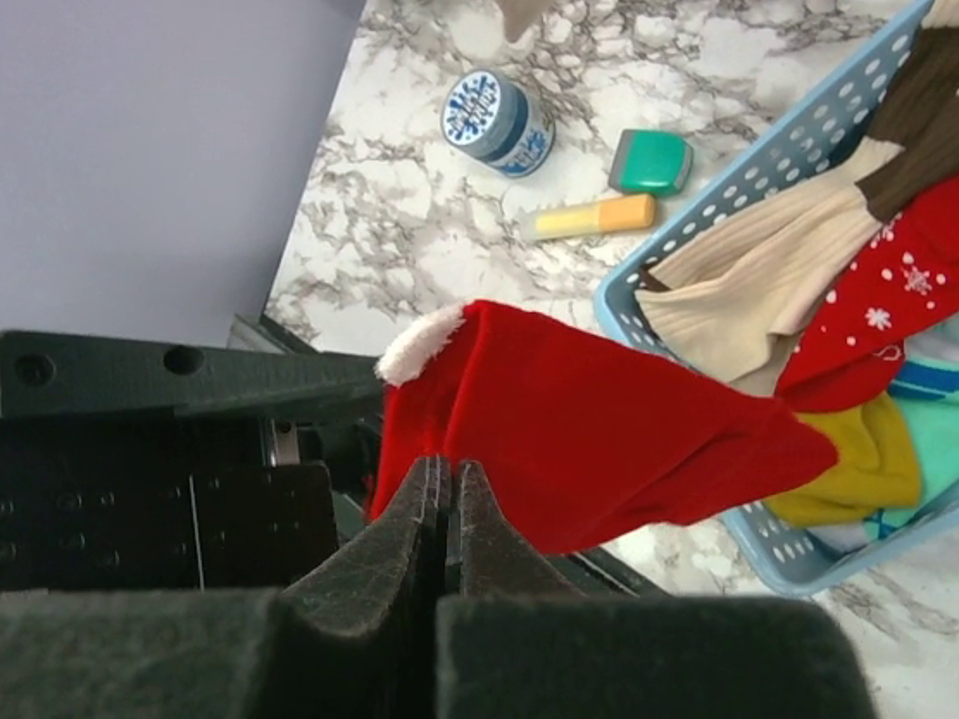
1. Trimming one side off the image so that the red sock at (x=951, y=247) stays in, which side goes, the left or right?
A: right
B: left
B
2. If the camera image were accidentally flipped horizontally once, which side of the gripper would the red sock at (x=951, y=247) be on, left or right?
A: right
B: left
B
